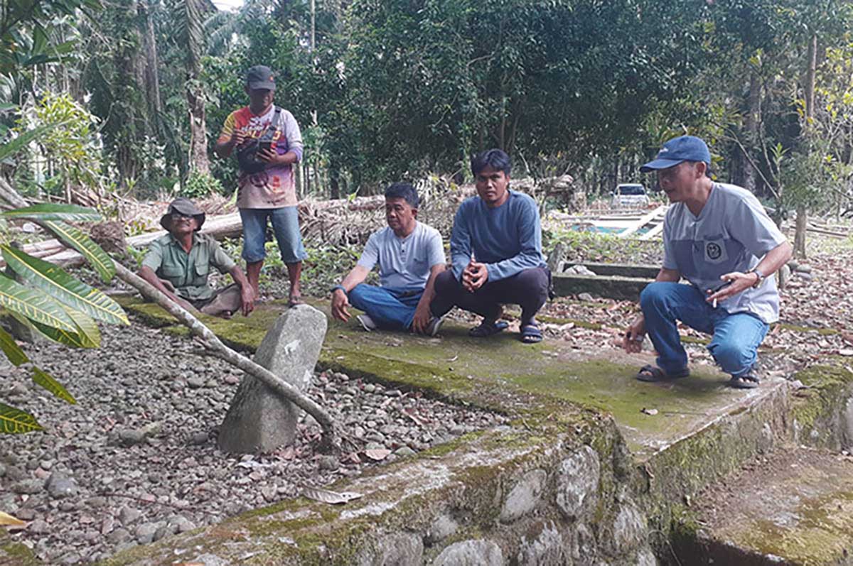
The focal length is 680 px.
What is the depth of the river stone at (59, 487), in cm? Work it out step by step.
Edges: (45, 486), (77, 486)
Physical size: about 8.6 cm
Size in pixels = 77 - 45 = 32 px
Depth = focal length * physical size / size in pixels = 680 * 8.6 / 32 = 182.8 cm
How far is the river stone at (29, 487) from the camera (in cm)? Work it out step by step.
Edges: (12, 487), (43, 485)
Physical size: about 8.7 cm
Size in pixels = sqrt((43 - 12)^2 + (487 - 485)^2) = 31 px
Depth = focal length * physical size / size in pixels = 680 * 8.7 / 31 = 190.8 cm
